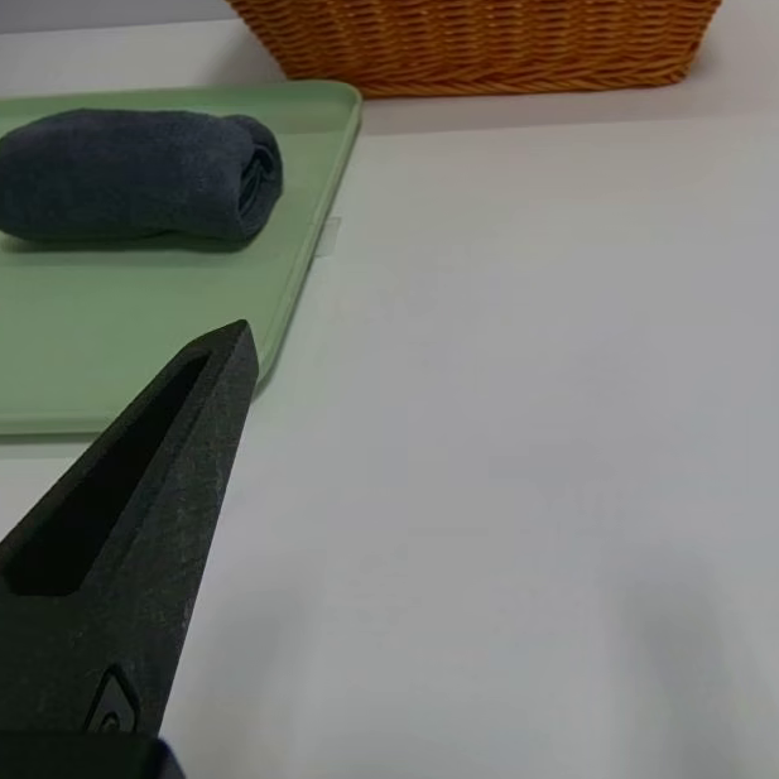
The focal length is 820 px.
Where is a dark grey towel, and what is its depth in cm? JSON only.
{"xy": [104, 176], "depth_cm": 32.8}
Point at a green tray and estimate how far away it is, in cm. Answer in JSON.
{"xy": [25, 336], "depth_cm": 31.3}
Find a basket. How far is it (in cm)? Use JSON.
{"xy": [407, 8], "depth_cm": 41.3}
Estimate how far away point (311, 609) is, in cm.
21.7
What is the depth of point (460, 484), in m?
0.25
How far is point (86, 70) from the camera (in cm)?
53.6
